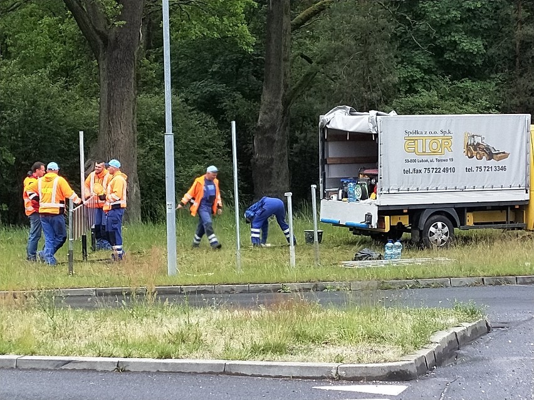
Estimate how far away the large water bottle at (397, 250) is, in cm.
1555.5
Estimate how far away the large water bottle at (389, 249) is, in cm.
1551.6
